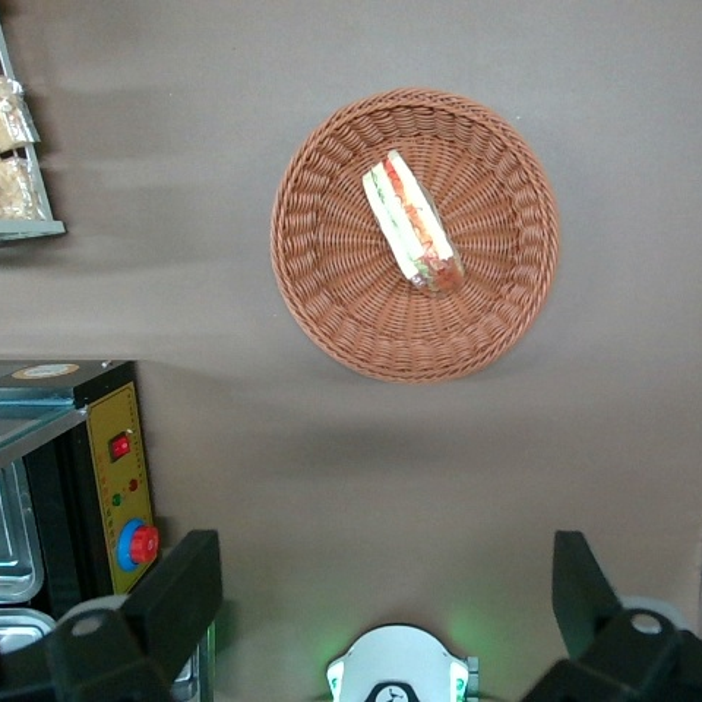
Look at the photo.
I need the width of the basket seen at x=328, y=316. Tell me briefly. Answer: Just about 29.0 centimetres.
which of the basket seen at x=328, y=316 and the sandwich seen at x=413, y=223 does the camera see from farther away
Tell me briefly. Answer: Farther: the basket
